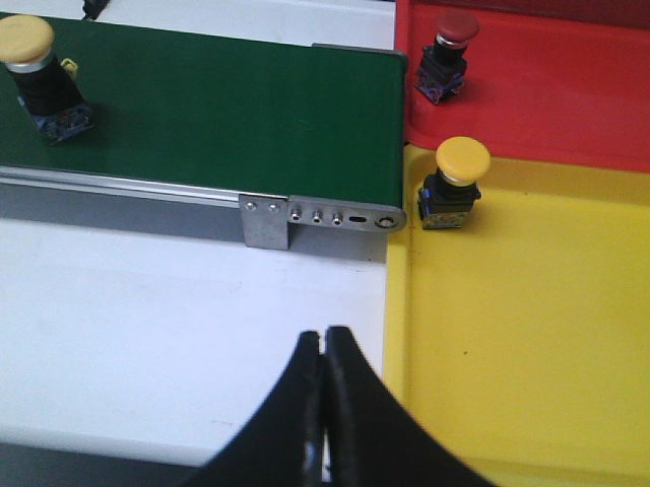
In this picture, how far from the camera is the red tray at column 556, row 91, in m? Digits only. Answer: 0.49
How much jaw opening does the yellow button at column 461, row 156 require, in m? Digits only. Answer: 0.04
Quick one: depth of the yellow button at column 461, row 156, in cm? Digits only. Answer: 35
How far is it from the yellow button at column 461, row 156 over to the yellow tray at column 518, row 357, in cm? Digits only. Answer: 15
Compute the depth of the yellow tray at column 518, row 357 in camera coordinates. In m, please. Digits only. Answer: 0.35
